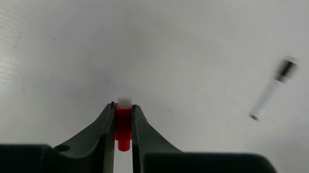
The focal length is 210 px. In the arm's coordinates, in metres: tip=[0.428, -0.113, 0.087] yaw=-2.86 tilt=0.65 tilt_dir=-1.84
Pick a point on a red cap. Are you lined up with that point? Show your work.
Red cap: at (122, 130)
Going straight down, the gripper lands at: (125, 109)
Error right in the image ≈ -0.005 m
Error up in the image ≈ -0.012 m
Image right, in the arm's axes = (cos(yaw), sin(yaw)) = (cos(-2.86), sin(-2.86)) = (-0.961, -0.278)
Image up, in the arm's axes = (-sin(yaw), cos(yaw)) = (0.278, -0.961)
Move = error right × image right + error up × image up = -0.005 × (-0.961, -0.278) + (-0.012) × (0.278, -0.961) = (0.001, 0.013) m
Target = tip + move = (0.428, -0.113) + (0.001, 0.013) = (0.429, -0.100) m
Distance to move = √(0.001² + 0.013²) = 0.013 m
Lined up (within 0.02 m)? 0.013 < 0.02, so yes
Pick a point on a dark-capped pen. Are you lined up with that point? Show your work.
Dark-capped pen: at (270, 94)
Going straight down, the gripper lands at: (125, 109)
Error right in the image ≈ 0.271 m
Error up in the image ≈ -0.059 m, ignoring height (the point only appears above the landing spot because of the viewpoint)
Image right, in the arm's axes = (cos(yaw), sin(yaw)) = (cos(-2.86), sin(-2.86)) = (-0.961, -0.278)
Image up, in the arm's axes = (-sin(yaw), cos(yaw)) = (0.278, -0.961)
Move = error right × image right + error up × image up = 0.271 × (-0.961, -0.278) + (-0.059) × (0.278, -0.961) = (-0.277, -0.019) m
Target = tip + move = (0.428, -0.113) + (-0.277, -0.019) = (0.151, -0.132) m
Distance to move = √((-0.277)² + (-0.019)²) = 0.278 m
Lined up (within 0.02 m)? 0.278 ≥ 0.02, so no
